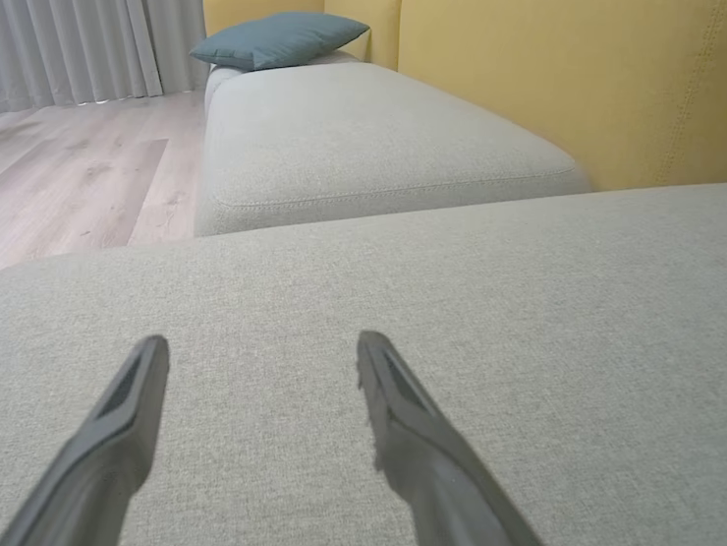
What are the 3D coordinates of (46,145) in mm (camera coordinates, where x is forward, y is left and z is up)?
(2247, 1624, 679)

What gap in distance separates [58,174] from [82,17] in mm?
1900

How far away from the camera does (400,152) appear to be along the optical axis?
73.0cm

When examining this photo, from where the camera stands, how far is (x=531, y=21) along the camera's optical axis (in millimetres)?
933

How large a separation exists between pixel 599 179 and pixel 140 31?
11.114ft

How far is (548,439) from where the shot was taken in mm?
248

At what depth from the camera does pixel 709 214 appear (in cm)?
47.7

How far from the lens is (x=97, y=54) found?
3156mm

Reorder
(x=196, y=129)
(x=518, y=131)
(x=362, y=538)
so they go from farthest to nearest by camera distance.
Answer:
(x=196, y=129), (x=518, y=131), (x=362, y=538)

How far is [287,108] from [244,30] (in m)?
0.942

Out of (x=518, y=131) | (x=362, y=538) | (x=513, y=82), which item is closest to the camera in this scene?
(x=362, y=538)

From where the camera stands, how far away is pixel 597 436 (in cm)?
25.1

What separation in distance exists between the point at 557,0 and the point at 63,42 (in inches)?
135.57

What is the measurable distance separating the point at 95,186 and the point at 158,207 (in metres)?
0.411

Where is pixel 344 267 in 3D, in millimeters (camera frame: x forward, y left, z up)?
(389, 16, 5)

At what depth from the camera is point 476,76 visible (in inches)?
44.32

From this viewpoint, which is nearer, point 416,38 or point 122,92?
point 416,38

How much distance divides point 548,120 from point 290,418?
79.9cm

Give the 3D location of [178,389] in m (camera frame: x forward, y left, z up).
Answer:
(0.263, 0.107, -0.068)

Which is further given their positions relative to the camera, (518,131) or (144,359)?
(518,131)

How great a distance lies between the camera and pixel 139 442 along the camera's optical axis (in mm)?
73

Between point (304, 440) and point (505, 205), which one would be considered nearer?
point (304, 440)

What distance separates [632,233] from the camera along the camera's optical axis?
17.18 inches
